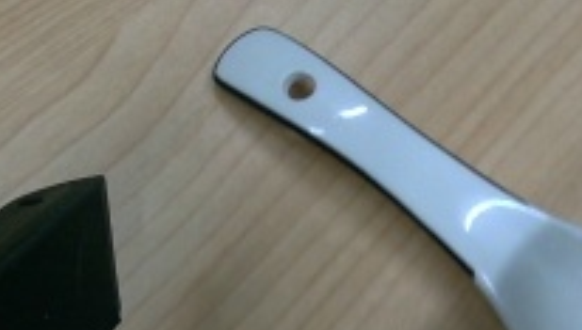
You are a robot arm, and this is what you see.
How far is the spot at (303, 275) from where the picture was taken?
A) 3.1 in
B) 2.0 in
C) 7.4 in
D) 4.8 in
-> D
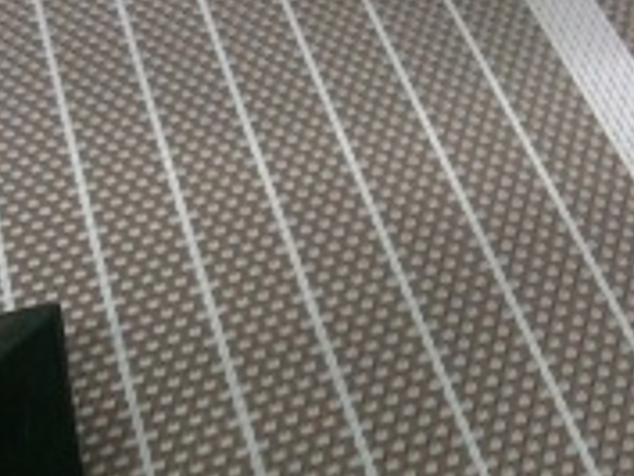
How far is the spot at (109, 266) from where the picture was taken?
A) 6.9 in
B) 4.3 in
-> B
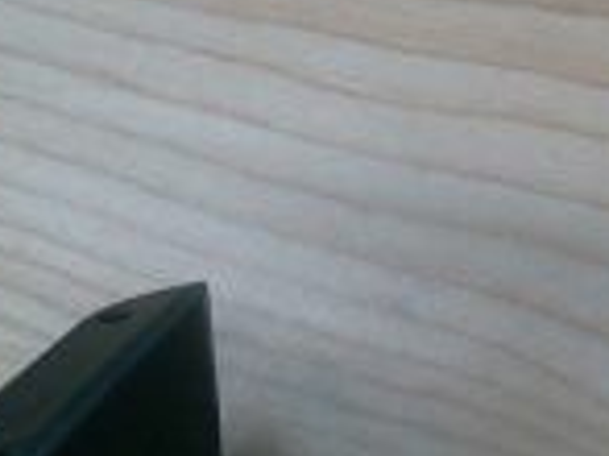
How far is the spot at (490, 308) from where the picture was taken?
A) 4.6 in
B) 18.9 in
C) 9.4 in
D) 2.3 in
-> A
